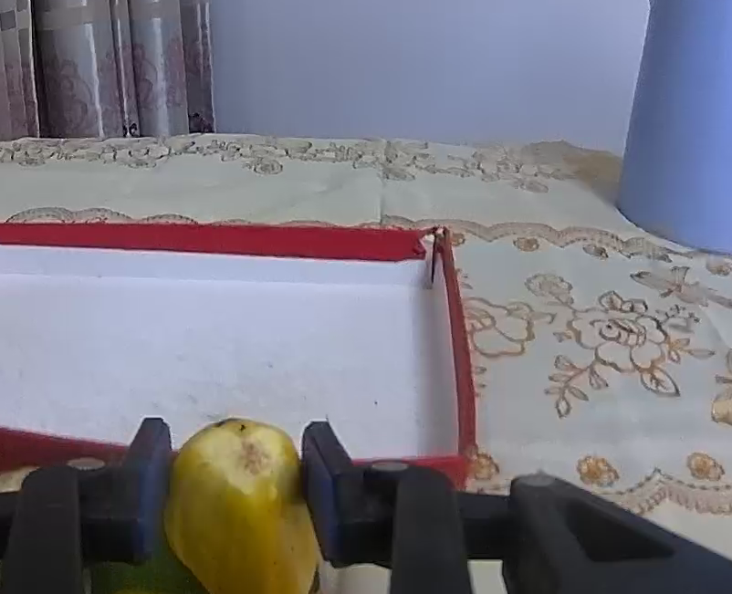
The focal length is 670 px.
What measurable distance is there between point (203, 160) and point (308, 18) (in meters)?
0.774

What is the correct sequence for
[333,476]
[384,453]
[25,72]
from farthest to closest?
[25,72], [384,453], [333,476]

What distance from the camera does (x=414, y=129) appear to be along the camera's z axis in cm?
125.8

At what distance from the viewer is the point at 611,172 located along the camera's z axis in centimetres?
64.0

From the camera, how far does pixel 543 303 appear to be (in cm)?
39.7

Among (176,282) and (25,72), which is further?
(25,72)

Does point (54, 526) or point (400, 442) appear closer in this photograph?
point (54, 526)

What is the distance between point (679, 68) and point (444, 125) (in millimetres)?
785

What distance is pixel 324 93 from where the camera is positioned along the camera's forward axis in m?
1.306

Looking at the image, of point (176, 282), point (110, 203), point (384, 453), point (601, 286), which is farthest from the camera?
point (110, 203)

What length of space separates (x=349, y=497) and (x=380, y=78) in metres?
1.227

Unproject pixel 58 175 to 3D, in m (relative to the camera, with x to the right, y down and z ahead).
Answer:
(-0.276, -0.111, 0.566)

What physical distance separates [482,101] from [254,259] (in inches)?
35.54

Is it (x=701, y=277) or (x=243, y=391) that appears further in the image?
(x=701, y=277)

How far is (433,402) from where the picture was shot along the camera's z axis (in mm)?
298

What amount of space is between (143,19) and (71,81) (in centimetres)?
21.7

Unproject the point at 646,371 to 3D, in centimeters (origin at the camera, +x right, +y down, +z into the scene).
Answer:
(14.8, 3.9, 33.3)

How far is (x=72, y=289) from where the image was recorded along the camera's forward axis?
1.232ft

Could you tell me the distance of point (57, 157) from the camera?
62.7cm

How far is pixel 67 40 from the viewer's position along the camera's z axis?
92.8 cm

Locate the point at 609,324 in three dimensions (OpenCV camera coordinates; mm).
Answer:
(138, 16, 368)

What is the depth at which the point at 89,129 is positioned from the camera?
0.985m

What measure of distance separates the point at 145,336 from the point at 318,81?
3.486ft
